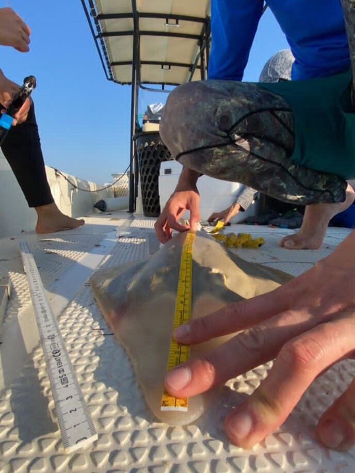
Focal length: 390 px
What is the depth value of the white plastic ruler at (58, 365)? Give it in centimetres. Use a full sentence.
From the viewpoint of this photo, the white plastic ruler at (58, 365) is 42.8 centimetres away.
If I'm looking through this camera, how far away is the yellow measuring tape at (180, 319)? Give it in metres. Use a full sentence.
The estimated depth of the yellow measuring tape at (180, 319) from the camera is 0.461 metres.
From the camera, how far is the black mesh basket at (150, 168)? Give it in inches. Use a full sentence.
The depth of the black mesh basket at (150, 168) is 72.2 inches.
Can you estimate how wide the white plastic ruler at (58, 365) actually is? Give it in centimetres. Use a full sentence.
A gripper closing on the white plastic ruler at (58, 365) needs an opening of about 2.5 centimetres.
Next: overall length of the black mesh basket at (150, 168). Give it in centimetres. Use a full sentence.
The object referred to as the black mesh basket at (150, 168) is roughly 39.3 centimetres long.
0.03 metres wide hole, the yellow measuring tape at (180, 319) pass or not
yep
